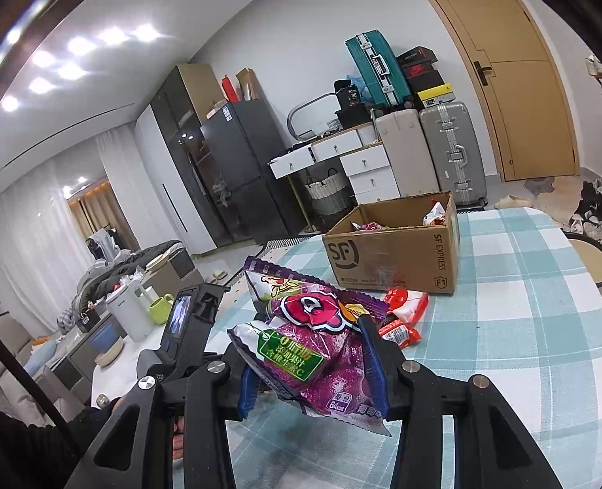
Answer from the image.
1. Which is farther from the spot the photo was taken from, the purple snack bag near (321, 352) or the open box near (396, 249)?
The open box, I'd say.
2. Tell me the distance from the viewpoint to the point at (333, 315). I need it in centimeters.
Approximately 10.4 cm.
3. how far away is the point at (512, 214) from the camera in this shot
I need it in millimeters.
Approximately 377 mm.
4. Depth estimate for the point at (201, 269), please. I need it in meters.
2.834 m or so.
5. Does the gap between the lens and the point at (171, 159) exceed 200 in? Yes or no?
No
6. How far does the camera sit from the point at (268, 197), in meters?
I'd say 2.244 m.
